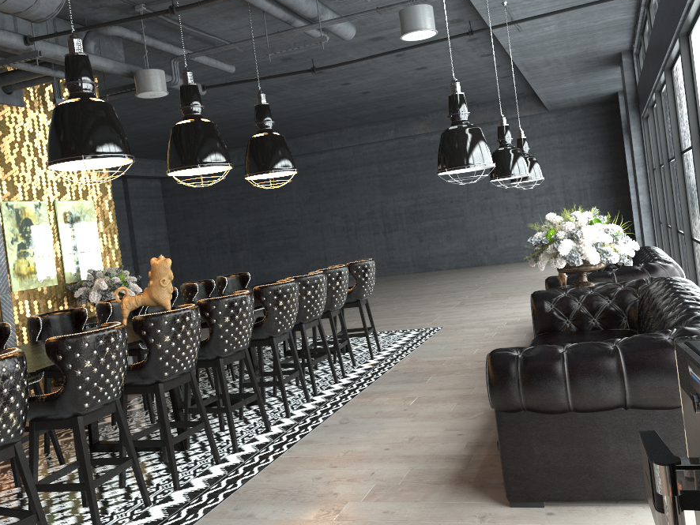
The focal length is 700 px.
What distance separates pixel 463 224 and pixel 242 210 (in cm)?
684

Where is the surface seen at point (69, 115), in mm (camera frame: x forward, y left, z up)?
(4926, 1973, 1033)

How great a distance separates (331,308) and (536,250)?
7.21 ft

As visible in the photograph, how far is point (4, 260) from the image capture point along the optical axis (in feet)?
26.1

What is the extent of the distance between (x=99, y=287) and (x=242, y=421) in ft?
13.2

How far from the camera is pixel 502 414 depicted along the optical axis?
3414mm

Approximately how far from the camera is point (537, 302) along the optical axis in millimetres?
5367

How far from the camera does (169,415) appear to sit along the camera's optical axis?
635 centimetres

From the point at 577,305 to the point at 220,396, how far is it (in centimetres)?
283

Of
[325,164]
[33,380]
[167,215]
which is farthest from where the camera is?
[167,215]

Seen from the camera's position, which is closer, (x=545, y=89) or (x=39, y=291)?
(x=39, y=291)

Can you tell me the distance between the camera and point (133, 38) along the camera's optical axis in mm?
8187

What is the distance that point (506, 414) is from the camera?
3.41 metres

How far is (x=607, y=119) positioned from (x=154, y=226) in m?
13.6

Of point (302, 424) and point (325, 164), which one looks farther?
point (325, 164)

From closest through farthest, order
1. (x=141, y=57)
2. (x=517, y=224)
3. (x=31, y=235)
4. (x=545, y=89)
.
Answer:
(x=31, y=235) < (x=141, y=57) < (x=545, y=89) < (x=517, y=224)

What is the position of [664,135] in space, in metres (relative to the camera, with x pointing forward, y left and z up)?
(8.43, -3.83, 1.55)

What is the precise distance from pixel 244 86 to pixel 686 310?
1067 centimetres

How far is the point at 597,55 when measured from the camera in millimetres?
11578

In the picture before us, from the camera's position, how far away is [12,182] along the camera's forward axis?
27.8ft

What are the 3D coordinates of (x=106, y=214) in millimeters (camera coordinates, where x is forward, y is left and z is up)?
(9997, 3462, 687)

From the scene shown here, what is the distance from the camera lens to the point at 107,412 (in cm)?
398

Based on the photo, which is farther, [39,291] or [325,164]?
[325,164]
